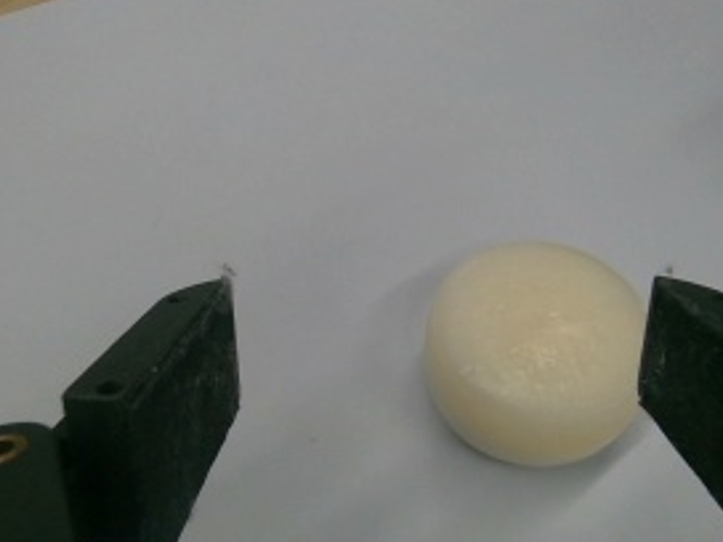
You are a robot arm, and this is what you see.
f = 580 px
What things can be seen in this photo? A round cream object, dark gripper jaws, a pale surface
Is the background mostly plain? Yes, mostly plain.
Range to pixel [330, 495]? I need it in m. 0.167 metres.
which one closer to camera, pixel [671, 142] or pixel [206, 407]? Pixel [206, 407], by the look of it.
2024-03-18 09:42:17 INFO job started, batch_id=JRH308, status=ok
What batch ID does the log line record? JRH308
Where along the depth axis is pixel [312, 139], counting from the camera? I need it in m. Roughly 0.260 metres from the viewpoint.
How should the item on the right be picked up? Grip it gently around its sides, since its smooth surface may be slippery.
Is the separation between the soap at [535, 349] and the camera under 0.1 metres? (yes/no) No.
